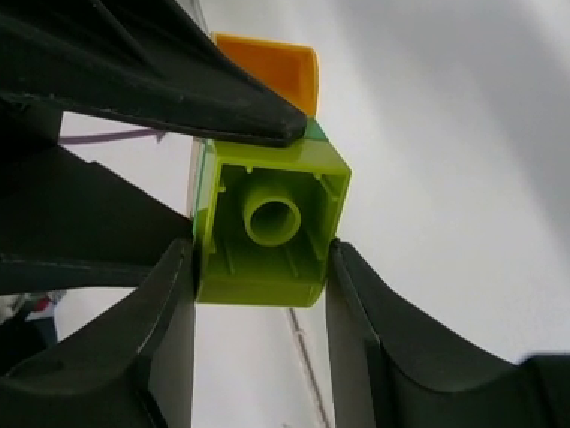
[request] Which is farther from the spot the photo was taken from, the point at [142, 323] or the point at [295, 329]?
[reply] the point at [295, 329]
[request] Estimate how far the point at [142, 323] lies from the point at [217, 20] in the physical scene.
[reply] approximately 44.4 cm
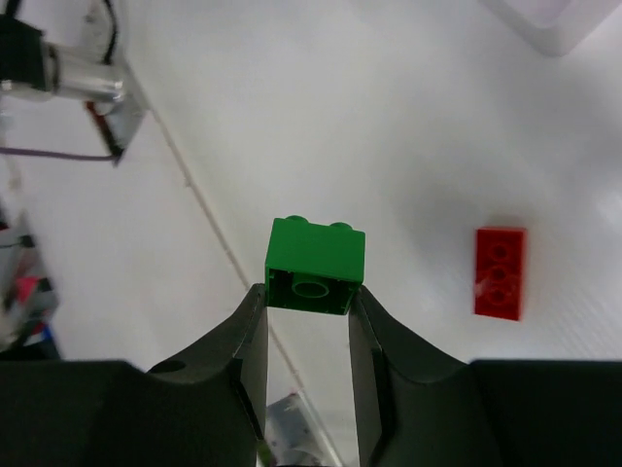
[request] Which is farther from the spot the photo was taken from, the point at [491, 126] or the point at [89, 178]?
[reply] the point at [89, 178]
[request] Estimate how far the point at [301, 193] lies from the point at [89, 178] in the physical scene.
[reply] approximately 44.6 cm
